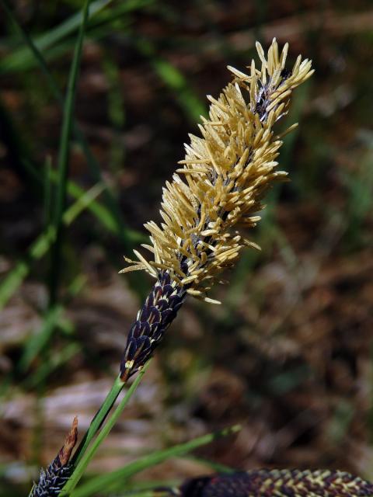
The z-distance from the camera to the inflorescence at (214, 196) is 8.1 centimetres.
The range from the camera to the spot at (227, 202) is 8.1 centimetres.
In camera coordinates, the spot at (249, 133) has a depth of 8.0 centimetres.
The spot at (230, 191) has a depth from the camera of 8.2 centimetres.
In this image, the depth of the spot at (202, 233) is roughly 8.1 centimetres.
The inflorescence at (214, 196) and the spot at (202, 233) are 0.3 centimetres apart.
As the crow flies, the spot at (249, 133) to the spot at (227, 202) is 0.6 centimetres.
